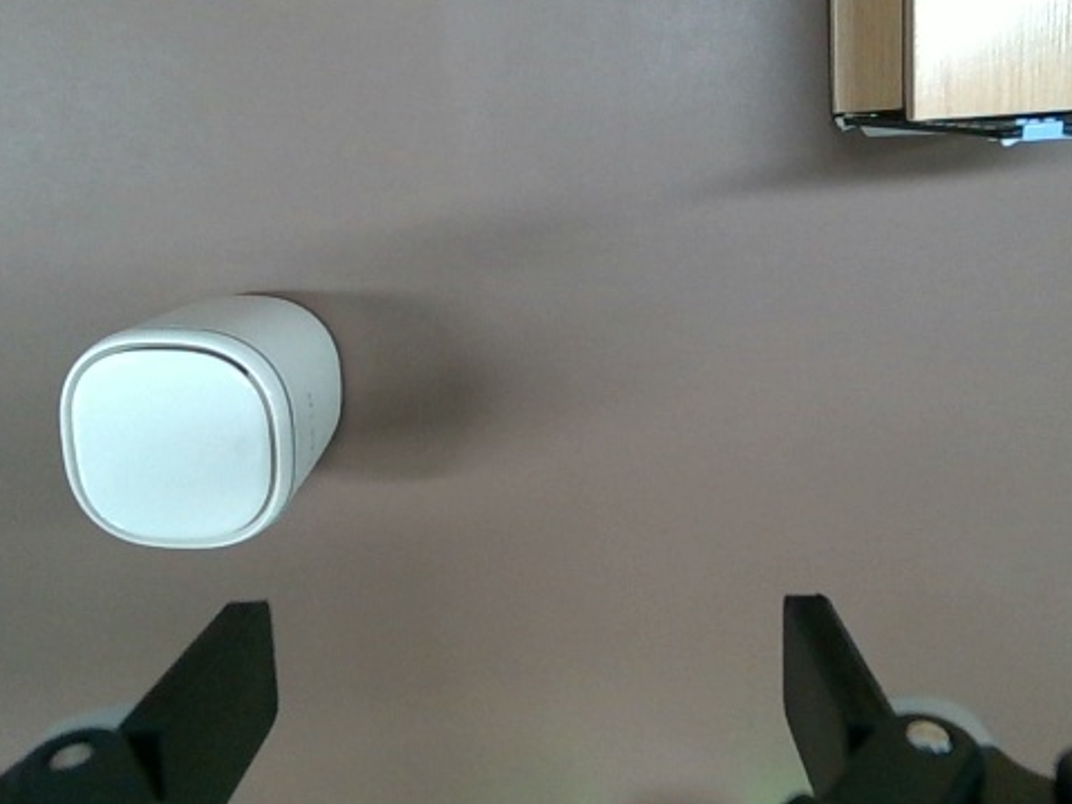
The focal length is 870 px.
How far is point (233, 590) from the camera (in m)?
0.656
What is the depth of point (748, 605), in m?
0.652
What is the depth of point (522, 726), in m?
0.677
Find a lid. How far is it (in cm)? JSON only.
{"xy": [171, 435], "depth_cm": 48.6}
